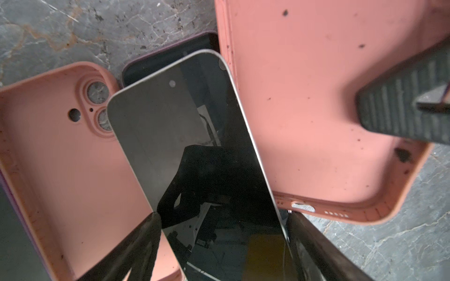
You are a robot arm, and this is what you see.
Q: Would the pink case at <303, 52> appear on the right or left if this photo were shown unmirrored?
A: Right
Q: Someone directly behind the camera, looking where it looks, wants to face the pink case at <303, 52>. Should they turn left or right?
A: Right
